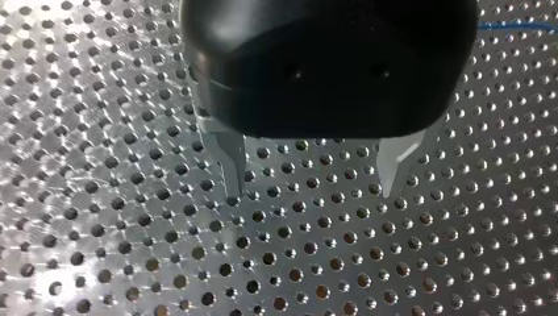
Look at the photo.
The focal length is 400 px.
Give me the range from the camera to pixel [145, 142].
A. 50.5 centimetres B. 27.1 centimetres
B
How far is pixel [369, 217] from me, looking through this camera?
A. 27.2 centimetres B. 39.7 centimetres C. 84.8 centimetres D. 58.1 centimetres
A
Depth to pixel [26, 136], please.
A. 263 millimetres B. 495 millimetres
A
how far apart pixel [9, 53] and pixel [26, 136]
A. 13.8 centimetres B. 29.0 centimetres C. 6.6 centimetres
C
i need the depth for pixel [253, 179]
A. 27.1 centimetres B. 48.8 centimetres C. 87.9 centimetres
A
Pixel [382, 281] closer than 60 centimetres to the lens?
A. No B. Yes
B
